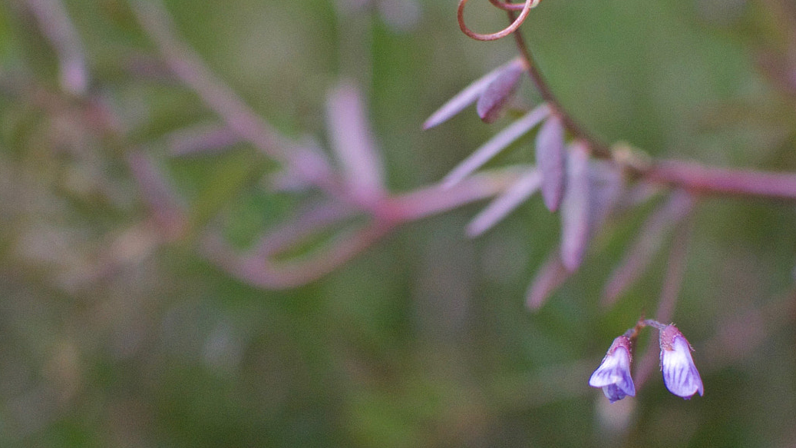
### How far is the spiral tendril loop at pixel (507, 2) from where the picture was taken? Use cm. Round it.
10 cm.

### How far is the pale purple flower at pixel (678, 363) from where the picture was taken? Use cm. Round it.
10 cm.

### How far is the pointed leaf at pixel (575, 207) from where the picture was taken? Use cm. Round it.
11 cm.

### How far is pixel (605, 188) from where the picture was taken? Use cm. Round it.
12 cm.

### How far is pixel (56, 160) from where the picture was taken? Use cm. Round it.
16 cm.

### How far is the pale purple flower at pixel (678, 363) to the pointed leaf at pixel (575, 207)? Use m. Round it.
0.02 m.

